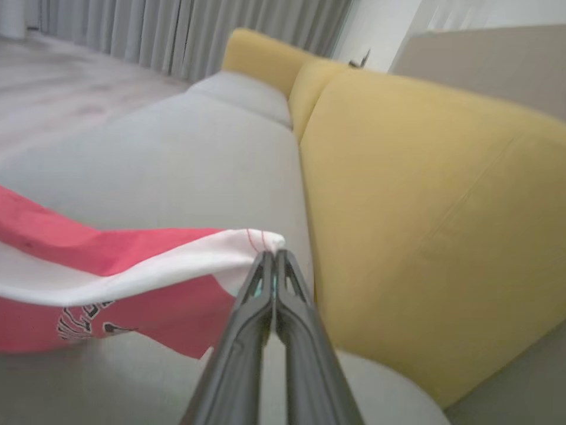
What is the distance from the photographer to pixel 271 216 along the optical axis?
567mm

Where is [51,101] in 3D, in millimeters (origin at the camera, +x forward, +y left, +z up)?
(1535, 1250, 603)

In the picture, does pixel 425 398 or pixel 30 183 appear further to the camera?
pixel 30 183

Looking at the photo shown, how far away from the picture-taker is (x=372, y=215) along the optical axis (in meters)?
0.480

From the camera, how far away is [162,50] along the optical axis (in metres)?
3.059

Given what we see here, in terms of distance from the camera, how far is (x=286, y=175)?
31.28 inches

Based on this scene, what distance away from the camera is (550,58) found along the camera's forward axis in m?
0.641

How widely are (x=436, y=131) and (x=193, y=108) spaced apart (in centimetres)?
79.1

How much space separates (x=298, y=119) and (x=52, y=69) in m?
1.822

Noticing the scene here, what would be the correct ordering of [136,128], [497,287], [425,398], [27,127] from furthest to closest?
1. [27,127]
2. [136,128]
3. [497,287]
4. [425,398]

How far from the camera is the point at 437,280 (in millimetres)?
379

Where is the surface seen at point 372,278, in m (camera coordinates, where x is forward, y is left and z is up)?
(0.433, -0.134, -0.099)

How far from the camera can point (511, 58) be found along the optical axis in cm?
75.6

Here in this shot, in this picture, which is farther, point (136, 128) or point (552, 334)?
point (136, 128)

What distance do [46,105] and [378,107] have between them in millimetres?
1686

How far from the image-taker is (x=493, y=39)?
845mm

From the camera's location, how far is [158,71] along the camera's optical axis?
314.2cm

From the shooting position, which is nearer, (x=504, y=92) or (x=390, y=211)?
(x=390, y=211)

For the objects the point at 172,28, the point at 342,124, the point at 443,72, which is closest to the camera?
the point at 342,124

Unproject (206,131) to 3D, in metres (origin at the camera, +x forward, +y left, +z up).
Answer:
(0.815, 0.214, 0.224)

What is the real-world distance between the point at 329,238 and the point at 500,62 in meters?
0.672

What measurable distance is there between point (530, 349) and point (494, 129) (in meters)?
0.371

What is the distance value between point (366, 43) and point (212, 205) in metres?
1.972
